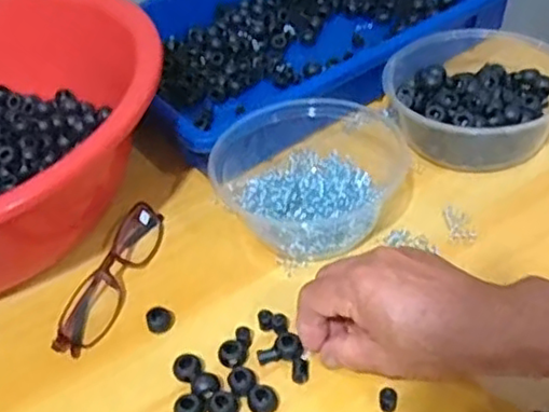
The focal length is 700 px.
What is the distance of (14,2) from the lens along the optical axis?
611mm

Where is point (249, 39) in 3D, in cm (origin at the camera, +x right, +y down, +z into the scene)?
(-2.5, -16.6, 69.9)

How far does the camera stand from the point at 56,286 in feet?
1.66

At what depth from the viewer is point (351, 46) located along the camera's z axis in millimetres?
708

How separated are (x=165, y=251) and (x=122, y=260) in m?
0.04

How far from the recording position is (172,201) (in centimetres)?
56.5

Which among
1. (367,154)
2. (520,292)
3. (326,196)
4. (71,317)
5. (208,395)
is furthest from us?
(367,154)

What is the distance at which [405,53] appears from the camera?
0.57 metres

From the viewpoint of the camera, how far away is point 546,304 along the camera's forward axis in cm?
34.9

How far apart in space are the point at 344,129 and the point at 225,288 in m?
0.19

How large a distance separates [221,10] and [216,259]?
322mm

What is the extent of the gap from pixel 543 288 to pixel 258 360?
17.4cm

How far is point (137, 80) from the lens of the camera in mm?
487

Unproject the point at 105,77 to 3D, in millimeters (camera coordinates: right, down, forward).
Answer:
(-150, -114, 619)

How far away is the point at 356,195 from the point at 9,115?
12.33 inches

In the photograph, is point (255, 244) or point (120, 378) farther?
point (255, 244)

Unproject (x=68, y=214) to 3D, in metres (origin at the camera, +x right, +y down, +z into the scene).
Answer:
(-0.148, 0.006, 0.502)

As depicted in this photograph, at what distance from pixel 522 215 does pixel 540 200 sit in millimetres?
26

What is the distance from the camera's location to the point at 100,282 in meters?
0.49

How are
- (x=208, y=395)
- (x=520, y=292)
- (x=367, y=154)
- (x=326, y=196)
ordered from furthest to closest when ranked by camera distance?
(x=367, y=154), (x=326, y=196), (x=208, y=395), (x=520, y=292)

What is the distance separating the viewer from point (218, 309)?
0.48 meters

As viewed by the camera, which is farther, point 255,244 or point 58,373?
point 255,244
